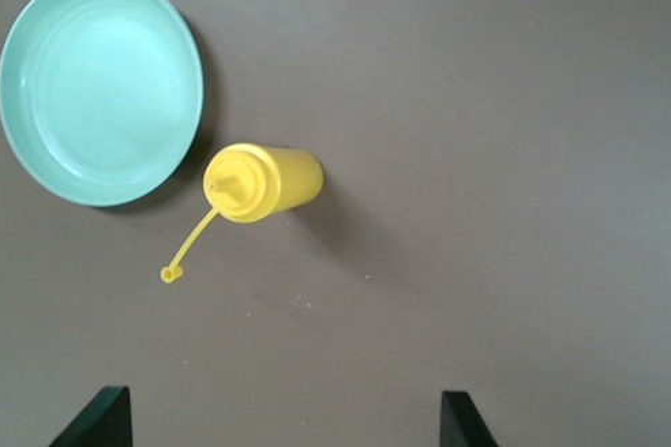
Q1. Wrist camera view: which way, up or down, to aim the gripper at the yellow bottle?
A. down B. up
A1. B

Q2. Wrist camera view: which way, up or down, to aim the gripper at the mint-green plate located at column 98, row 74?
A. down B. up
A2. B

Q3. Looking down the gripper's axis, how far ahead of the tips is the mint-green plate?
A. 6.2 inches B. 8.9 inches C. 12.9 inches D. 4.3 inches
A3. C

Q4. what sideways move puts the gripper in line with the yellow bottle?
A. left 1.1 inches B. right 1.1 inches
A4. A

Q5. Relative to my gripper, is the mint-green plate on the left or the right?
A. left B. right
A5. A

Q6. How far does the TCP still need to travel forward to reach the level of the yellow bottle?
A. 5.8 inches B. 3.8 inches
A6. A

